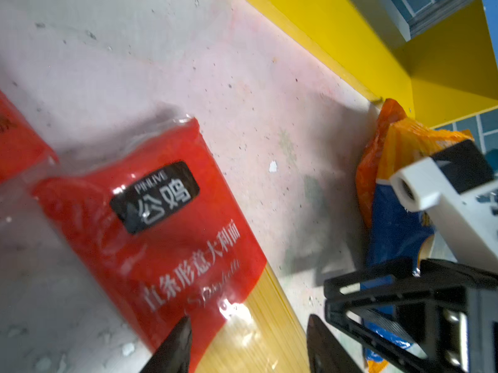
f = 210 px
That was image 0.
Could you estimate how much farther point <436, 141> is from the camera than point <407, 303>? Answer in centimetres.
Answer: 10.7 centimeters
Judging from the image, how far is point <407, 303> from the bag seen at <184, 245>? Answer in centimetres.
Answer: 13.5 centimeters
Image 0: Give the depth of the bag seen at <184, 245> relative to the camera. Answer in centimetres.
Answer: 10.5 centimeters
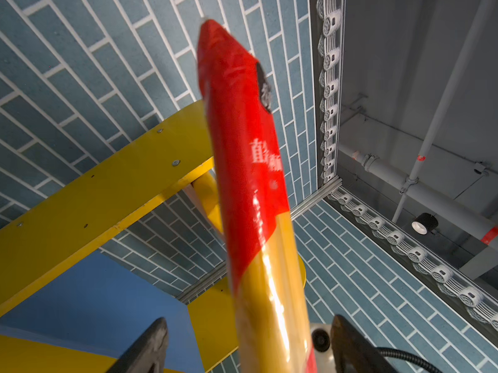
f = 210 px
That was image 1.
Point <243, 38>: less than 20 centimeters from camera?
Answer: no
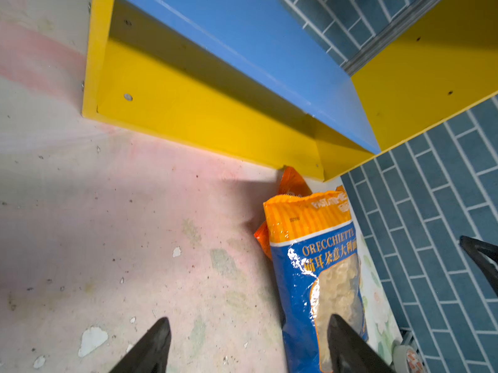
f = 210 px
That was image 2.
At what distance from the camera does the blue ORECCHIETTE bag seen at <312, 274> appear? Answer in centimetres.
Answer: 26.4 centimeters
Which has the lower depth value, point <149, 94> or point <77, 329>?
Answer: point <77, 329>
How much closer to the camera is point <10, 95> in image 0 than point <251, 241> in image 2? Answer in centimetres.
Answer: 21.6 centimeters
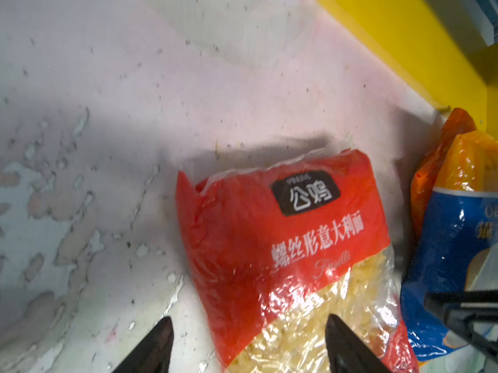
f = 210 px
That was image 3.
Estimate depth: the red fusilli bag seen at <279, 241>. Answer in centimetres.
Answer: 12.2 centimeters
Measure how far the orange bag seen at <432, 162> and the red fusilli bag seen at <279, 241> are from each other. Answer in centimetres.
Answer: 24.7 centimeters
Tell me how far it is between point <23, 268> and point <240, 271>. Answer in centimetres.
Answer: 11.2 centimeters
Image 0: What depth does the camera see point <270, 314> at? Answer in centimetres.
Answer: 16.7 centimeters
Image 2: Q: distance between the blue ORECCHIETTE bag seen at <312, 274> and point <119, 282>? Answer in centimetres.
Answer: 21.9 centimeters
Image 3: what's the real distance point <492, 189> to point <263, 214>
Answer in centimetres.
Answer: 25.0 centimeters
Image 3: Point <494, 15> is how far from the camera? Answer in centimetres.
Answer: 52.0 centimeters
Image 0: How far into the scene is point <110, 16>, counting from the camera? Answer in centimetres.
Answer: 13.5 centimeters
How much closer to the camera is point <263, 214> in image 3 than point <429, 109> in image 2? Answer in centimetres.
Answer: 28.2 centimeters
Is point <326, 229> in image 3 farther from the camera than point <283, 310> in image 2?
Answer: no
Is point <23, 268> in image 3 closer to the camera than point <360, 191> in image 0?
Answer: yes
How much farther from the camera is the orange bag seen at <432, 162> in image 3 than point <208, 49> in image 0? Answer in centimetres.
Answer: 7.9 centimeters
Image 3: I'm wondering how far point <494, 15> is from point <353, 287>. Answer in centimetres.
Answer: 74.8 centimeters
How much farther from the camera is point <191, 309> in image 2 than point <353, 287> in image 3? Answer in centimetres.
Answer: 7.5 centimeters
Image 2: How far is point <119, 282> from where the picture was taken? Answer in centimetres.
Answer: 19.5 centimeters
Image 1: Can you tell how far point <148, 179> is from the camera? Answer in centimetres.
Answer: 27.7 centimeters
